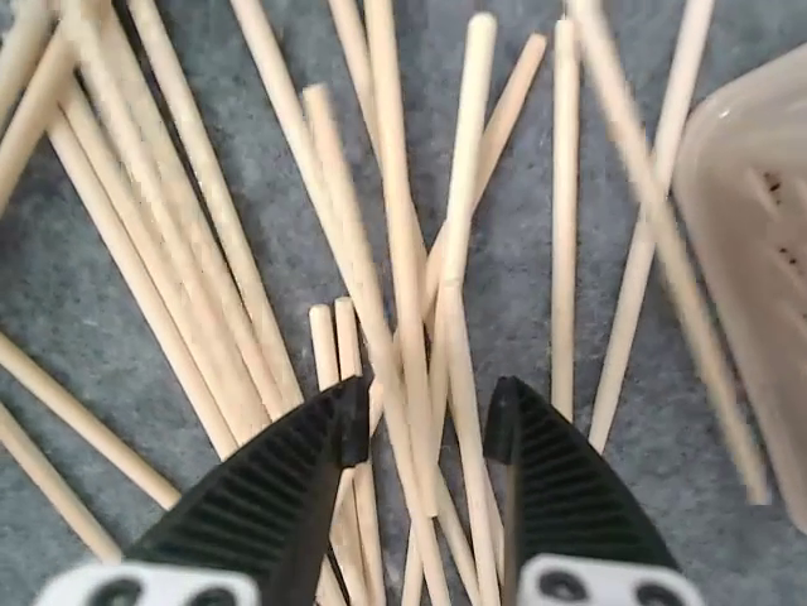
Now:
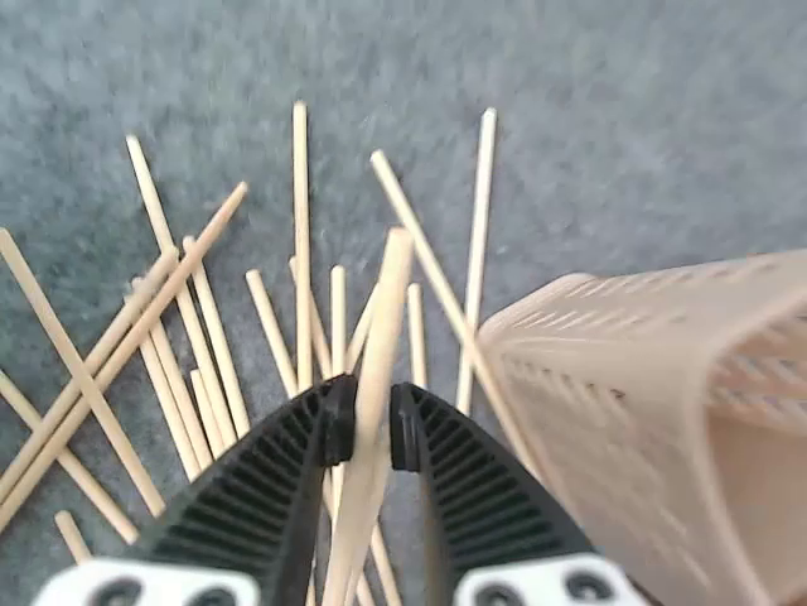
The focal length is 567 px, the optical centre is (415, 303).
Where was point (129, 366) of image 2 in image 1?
[39, 172]
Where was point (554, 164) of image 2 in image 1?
out of view
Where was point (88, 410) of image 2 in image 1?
out of view
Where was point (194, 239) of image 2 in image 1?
out of view
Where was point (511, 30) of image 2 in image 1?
out of view
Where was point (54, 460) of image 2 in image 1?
out of view
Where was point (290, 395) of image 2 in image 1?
[327, 233]
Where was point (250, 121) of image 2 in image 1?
out of view
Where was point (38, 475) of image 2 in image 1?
out of view
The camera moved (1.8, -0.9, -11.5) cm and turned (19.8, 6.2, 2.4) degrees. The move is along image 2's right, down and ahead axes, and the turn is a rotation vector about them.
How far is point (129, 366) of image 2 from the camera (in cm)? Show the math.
Match in image 1: (39, 172)
Lens distortion: small
Without the rotation = (39, 172) rotated by (-19.8, -6.2, -2.4) degrees = (-51, 386)
Parallax in x = -51 − 129 = -180 px
Pixels from centre = -51 − 415 = -466 px
Depth = (focal length × move right − pixels from centre × move ahead) / parallax = (567 × 1.8 − (-466) × (-11.5)) / (-180) = (1020.6 − 5359) / (-180) = -4338.4 / (-180) = 24.1 cm
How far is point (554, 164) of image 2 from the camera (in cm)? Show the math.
Match in image 1: out of view, so can't triangulate
Estimated depth ≈ 26.8 cm
